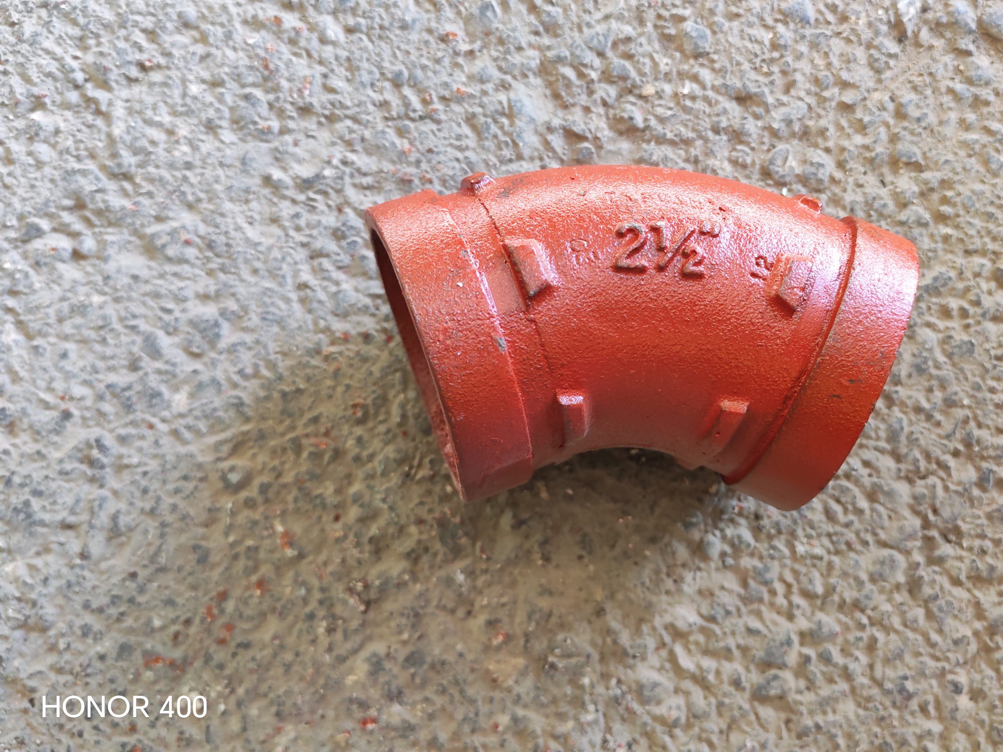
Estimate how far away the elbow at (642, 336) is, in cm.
22.5
